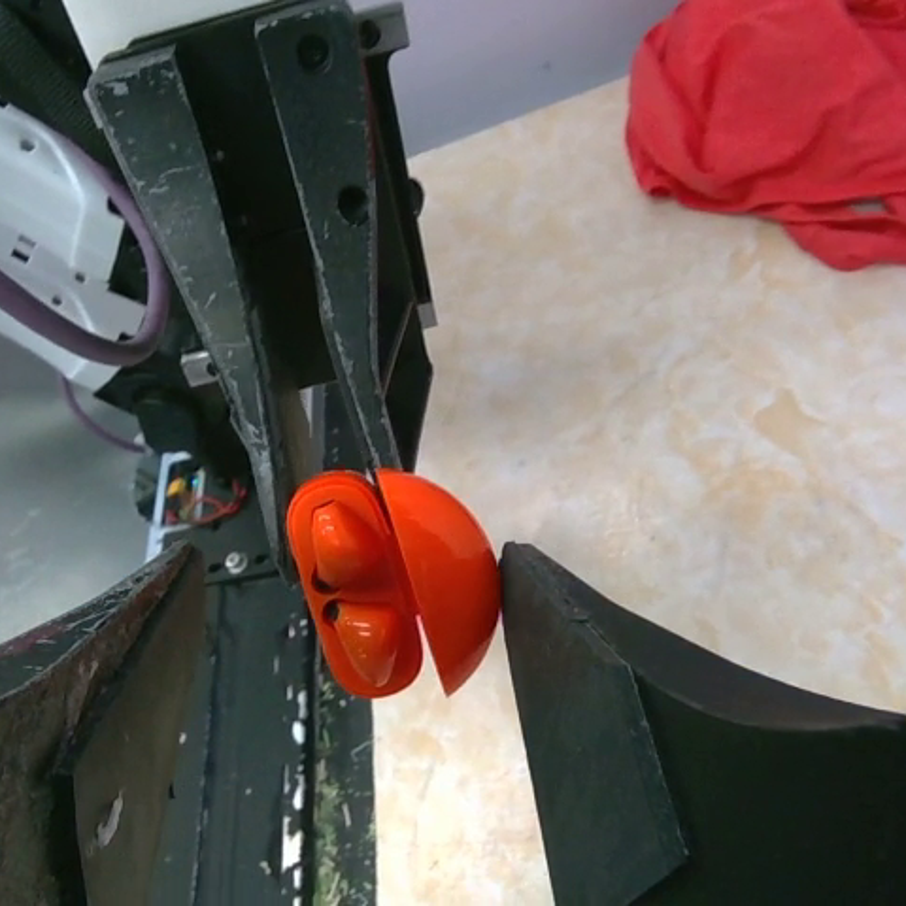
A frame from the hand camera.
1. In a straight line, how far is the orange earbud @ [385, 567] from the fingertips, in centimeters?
0.6 centimeters
